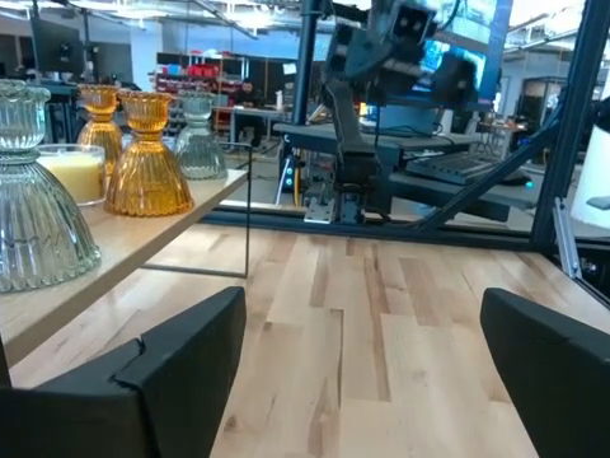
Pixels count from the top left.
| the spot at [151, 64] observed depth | 368 cm |
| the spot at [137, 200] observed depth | 37 cm |
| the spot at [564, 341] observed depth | 7 cm |
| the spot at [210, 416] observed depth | 9 cm |
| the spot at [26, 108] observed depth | 25 cm |
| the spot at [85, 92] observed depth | 46 cm |
